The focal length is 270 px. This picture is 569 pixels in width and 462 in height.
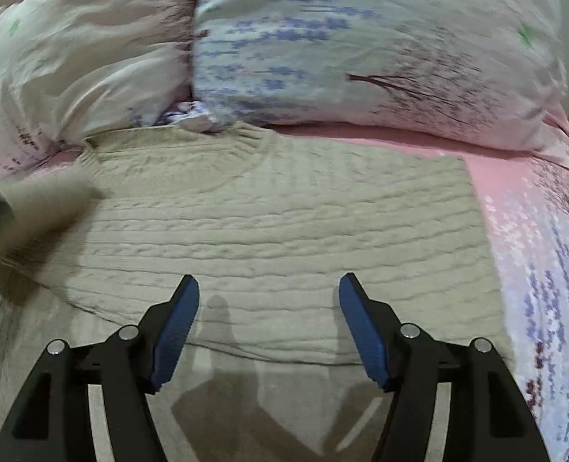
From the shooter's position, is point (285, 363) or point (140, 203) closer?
point (285, 363)

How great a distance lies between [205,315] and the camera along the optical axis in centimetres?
13.6

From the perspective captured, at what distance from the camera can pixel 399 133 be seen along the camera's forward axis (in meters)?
0.220

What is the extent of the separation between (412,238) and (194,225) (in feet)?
0.460

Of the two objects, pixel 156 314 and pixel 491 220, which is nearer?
pixel 156 314

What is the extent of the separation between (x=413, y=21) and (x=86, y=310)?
30.2cm

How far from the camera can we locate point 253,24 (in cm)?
16.2

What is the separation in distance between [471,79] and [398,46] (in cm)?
6.7

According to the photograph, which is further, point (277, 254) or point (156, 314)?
point (277, 254)

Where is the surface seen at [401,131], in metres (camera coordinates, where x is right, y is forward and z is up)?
(0.110, 0.221, 0.091)

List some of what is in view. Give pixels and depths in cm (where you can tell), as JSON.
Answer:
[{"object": "pale pink pillow", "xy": [74, 38], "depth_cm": 14.2}, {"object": "sweater", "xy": [271, 234], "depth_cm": 16.4}, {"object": "blue-flowered pillow", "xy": [381, 25], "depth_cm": 13.9}, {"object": "pink printed sheet", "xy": [555, 278]}]

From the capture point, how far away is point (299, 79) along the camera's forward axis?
183 mm

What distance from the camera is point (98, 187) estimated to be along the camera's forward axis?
8.09 inches

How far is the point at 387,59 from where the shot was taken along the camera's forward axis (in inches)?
6.16

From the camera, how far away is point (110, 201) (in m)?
0.194

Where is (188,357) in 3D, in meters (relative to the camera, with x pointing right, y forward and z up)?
(-0.049, 0.123, -0.067)

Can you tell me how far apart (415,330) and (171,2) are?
30.3 centimetres

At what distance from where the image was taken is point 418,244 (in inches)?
5.85
